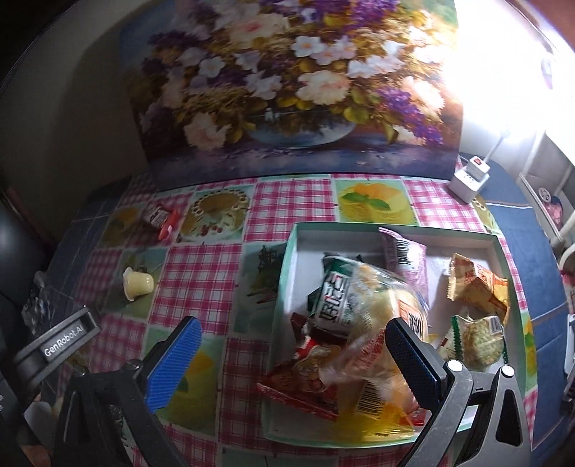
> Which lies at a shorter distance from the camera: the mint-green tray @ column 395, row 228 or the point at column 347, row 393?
The point at column 347, row 393.
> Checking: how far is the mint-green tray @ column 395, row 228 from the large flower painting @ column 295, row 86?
Roughly 24.4 centimetres.
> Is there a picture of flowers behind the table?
Yes, a large picture of flowers stands behind the table.
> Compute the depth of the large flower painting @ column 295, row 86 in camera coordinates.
Roughly 25.4 centimetres.
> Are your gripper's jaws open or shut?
Open
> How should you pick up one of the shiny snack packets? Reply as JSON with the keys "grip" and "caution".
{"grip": "pinch it gently by an edge or a crimped end", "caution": "avoid squeezing hard, as that could crush what's inside or burst the packet"}
